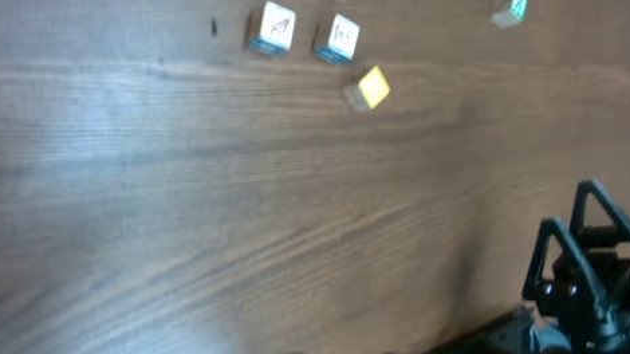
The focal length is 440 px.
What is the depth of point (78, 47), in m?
0.32
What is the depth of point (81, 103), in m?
0.33
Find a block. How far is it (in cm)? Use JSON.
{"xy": [337, 39], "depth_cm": 41.1}
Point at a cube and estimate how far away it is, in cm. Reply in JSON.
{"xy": [512, 3], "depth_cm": 54.8}
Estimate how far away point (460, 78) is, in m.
0.55
